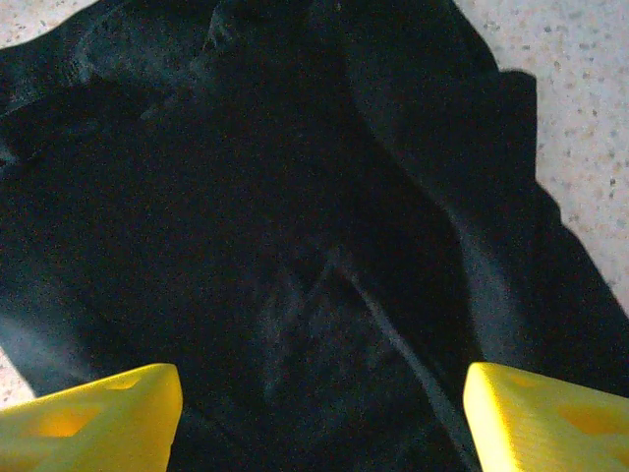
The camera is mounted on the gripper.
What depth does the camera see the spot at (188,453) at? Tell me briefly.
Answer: Somewhere near 17.5 centimetres.
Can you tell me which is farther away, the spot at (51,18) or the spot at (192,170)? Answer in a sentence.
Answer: The spot at (51,18) sits farther back.
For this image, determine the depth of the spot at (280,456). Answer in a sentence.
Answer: It's roughly 16.7 centimetres from the lens.
